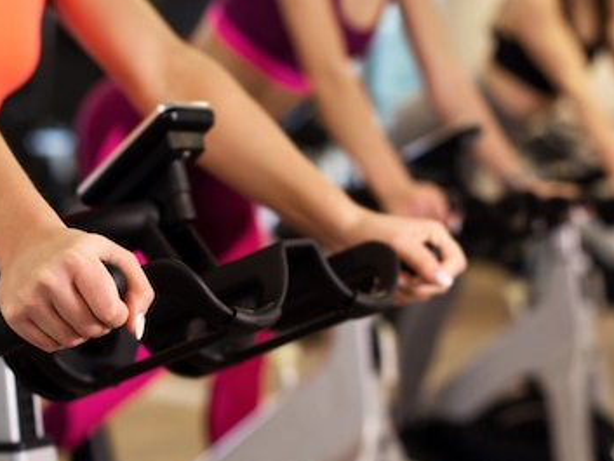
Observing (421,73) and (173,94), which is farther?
(421,73)

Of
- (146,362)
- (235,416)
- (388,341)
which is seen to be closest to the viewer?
(146,362)

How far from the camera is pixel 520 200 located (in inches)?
95.3

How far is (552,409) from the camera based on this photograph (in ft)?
8.59

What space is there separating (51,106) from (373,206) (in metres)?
7.47

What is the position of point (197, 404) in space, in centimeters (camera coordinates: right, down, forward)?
(-40, 63, 457)

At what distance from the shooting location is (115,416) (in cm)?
435

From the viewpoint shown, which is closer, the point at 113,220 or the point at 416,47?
the point at 113,220

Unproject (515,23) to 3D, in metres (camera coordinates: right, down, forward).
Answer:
(0.53, -0.52, 3.22)

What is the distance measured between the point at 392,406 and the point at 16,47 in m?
1.84

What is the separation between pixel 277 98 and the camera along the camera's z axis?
242 centimetres

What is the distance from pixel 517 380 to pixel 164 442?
162cm

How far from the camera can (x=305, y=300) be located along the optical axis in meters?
1.16

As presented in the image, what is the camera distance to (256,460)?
6.85 ft

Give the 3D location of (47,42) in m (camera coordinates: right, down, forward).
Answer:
(-1.56, -1.13, 7.67)

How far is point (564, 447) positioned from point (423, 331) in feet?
1.85

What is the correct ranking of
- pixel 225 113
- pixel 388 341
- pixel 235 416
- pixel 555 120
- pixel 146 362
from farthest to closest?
pixel 555 120
pixel 235 416
pixel 388 341
pixel 225 113
pixel 146 362

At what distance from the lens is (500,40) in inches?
135

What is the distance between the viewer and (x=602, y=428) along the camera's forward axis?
2651mm

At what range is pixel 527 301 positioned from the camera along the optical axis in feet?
9.19

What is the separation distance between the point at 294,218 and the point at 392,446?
0.70 m

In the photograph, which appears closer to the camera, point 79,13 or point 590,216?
point 79,13

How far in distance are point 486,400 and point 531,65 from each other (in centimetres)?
103
